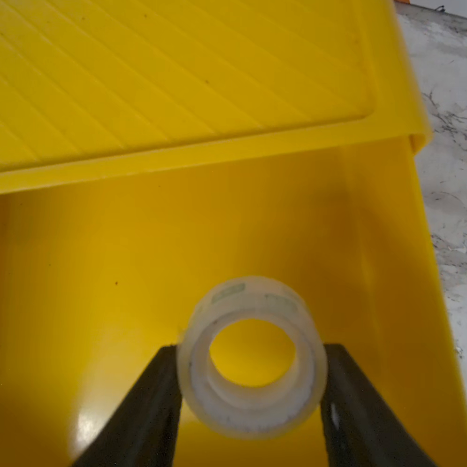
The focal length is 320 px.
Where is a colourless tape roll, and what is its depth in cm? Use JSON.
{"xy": [248, 412], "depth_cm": 8.5}
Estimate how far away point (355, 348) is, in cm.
13.3
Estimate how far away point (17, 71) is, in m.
0.106
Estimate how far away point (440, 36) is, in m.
0.346
